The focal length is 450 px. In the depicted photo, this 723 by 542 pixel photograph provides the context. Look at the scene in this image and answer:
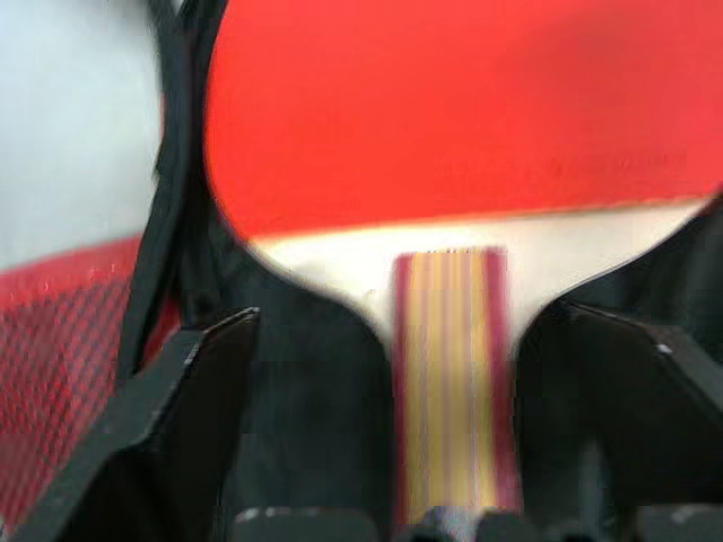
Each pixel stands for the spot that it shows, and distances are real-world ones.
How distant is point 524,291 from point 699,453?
0.045 metres

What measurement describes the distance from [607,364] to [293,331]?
0.080m

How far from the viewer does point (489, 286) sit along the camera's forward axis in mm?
102

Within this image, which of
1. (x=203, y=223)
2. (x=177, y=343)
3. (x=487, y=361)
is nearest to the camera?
(x=177, y=343)

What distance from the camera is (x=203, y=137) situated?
0.133 meters

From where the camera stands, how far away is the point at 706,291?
0.353 ft

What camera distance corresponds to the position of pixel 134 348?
0.130 meters

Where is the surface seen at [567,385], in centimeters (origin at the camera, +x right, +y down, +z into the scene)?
(4.6, 2.5, 9.6)

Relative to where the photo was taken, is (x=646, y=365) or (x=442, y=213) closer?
(x=646, y=365)

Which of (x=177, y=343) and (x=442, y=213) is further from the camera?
(x=442, y=213)

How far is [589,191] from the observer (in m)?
0.113

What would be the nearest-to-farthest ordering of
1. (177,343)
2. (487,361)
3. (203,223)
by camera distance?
(177,343) → (487,361) → (203,223)

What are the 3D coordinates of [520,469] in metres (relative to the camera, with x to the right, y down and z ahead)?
(0.036, 0.043, 0.096)

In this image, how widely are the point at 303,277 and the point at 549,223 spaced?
6.2 centimetres

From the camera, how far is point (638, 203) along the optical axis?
11.1 centimetres

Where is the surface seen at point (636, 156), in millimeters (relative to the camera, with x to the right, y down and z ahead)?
(72, -29, 113)

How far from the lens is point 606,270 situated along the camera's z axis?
105 millimetres

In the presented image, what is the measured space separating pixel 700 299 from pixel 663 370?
5.3 cm

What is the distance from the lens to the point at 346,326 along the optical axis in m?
0.125

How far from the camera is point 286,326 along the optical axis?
0.128 metres

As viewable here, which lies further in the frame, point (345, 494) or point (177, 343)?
point (345, 494)

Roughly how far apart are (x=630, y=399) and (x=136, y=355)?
0.410 feet
